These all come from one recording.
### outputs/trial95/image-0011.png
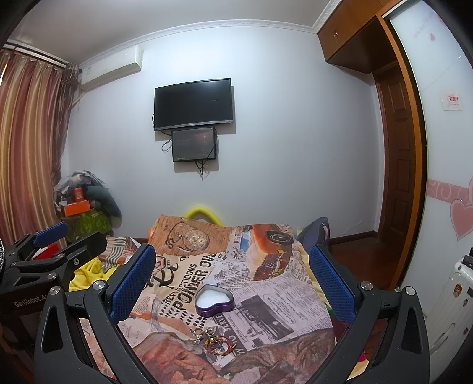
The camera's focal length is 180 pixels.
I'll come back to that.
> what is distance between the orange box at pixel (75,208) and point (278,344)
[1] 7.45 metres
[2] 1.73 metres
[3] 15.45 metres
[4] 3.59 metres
[2]
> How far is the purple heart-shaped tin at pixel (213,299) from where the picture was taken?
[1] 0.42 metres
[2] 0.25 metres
[1]
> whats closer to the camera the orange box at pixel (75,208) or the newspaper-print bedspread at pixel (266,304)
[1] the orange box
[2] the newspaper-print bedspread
[2]
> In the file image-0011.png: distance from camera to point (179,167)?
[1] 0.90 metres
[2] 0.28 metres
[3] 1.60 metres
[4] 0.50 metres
[3]
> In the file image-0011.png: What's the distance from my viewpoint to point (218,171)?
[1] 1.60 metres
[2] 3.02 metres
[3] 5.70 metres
[1]
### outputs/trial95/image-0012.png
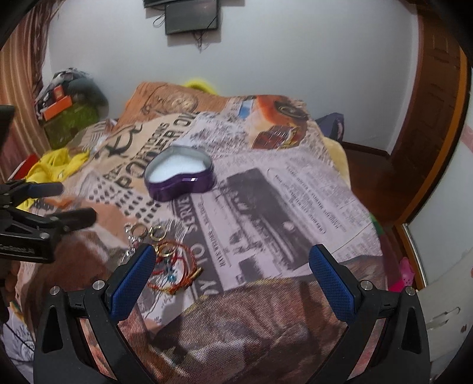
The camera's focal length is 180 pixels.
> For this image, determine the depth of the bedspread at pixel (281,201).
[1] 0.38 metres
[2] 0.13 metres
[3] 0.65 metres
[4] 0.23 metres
[4]
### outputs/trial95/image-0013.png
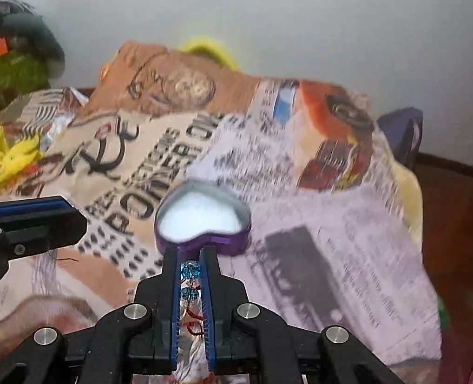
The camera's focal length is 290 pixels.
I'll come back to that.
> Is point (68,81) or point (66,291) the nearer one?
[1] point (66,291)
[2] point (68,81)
[1]
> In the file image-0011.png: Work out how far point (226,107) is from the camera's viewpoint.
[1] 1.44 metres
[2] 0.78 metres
[1]
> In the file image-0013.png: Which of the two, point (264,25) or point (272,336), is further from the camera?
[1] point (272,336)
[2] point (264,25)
[2]
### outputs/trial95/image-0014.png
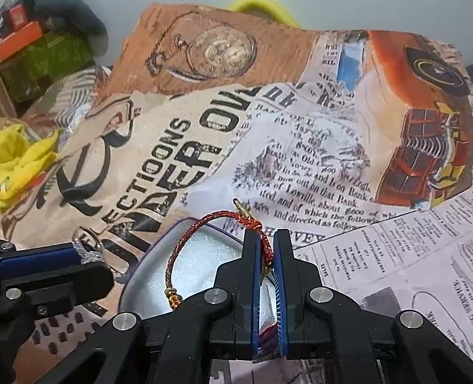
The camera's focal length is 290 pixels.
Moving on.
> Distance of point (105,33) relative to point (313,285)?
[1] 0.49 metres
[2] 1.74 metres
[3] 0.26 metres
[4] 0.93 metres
[2]
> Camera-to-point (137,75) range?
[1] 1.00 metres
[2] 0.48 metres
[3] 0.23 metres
[2]
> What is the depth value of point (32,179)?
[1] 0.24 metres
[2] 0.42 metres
[2]
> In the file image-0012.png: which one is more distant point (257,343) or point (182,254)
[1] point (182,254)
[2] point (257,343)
[1]
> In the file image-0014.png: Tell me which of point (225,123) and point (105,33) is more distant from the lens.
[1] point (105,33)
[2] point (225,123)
[1]
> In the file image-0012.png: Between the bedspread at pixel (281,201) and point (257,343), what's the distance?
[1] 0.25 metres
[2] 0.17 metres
[2]
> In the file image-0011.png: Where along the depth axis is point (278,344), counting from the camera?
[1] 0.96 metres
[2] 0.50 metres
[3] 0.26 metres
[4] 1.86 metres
[3]
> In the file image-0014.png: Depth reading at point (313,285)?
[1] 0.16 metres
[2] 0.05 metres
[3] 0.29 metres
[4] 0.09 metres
[4]
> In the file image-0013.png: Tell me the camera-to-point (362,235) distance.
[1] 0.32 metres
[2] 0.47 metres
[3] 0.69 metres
[1]
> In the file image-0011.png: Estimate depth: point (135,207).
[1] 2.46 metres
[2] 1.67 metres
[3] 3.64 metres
[2]
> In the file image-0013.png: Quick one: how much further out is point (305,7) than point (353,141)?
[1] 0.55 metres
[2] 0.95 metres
[1]
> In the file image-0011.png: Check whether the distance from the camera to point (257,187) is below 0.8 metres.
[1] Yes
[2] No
[2]
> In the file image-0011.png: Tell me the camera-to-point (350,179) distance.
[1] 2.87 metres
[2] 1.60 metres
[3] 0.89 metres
[2]
